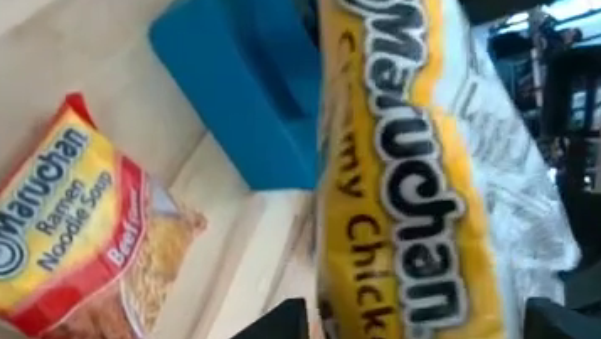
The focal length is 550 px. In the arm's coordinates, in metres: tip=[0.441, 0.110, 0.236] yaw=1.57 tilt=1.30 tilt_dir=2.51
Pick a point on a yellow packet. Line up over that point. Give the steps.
Yellow packet: at (448, 245)
Where the gripper would land: left of the image
Gap right in the image ≈ -0.022 m, ignoring height (the point only appears right of the landing spot because of the viewpoint)
Gap up in the image ≈ 0.003 m
Image right, in the arm's axes = (cos(yaw), sin(yaw)) = (cos(1.57), sin(1.57)) = (0.001, 1.000)
Image up, in the arm's axes = (-sin(yaw), cos(yaw)) = (-1.000, 0.001)
Move = gap right × image right + gap up × image up = -0.022 × (0.001, 1.000) + 0.003 × (-1.000, 0.001) = (-0.003, -0.022) m
Goal = tip + move = (0.441, 0.110) + (-0.003, -0.022) = (0.438, 0.088) m
Distance to move = √((-0.003)² + (-0.022)²) = 0.022 m
Lined up before moving (within 0.02 m)? 0.022 ≥ 0.02, so no
